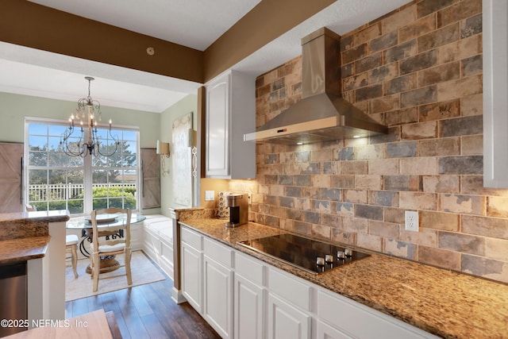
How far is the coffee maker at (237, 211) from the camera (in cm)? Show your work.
Edge pixels: (237, 193), (237, 226)
True size: about 33.6 cm
Size in pixels = 226 - 193 = 33 px
Focal length: about 270 px
Distance = focal length * true size / size in pixels = 270 * 33.6 / 33 = 274.9 cm
